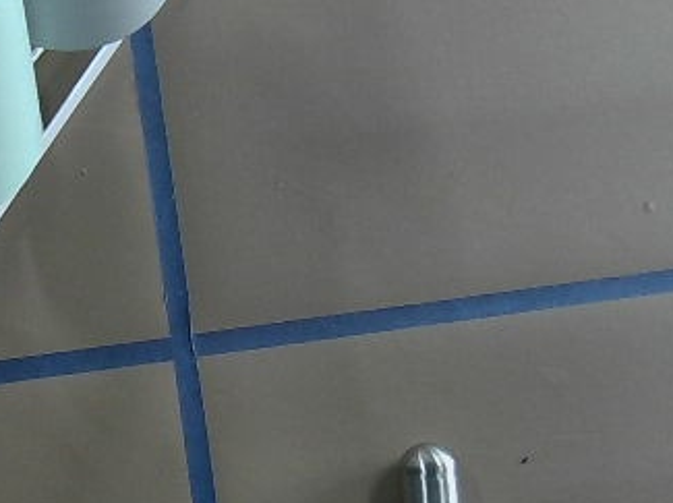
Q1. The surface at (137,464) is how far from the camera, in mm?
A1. 384 millimetres

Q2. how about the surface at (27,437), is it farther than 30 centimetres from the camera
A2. Yes

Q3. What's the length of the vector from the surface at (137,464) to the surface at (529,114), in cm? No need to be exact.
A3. 22 centimetres

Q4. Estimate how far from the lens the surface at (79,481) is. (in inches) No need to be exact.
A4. 15 inches

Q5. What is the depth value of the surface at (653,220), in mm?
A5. 434 millimetres

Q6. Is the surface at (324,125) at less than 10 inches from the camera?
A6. No

